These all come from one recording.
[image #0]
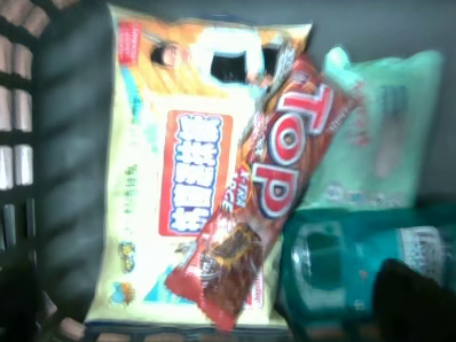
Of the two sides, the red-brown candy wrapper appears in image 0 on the right.
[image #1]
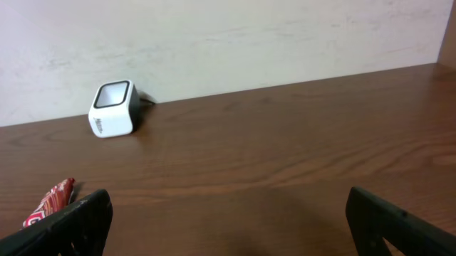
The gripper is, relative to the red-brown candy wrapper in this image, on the right.
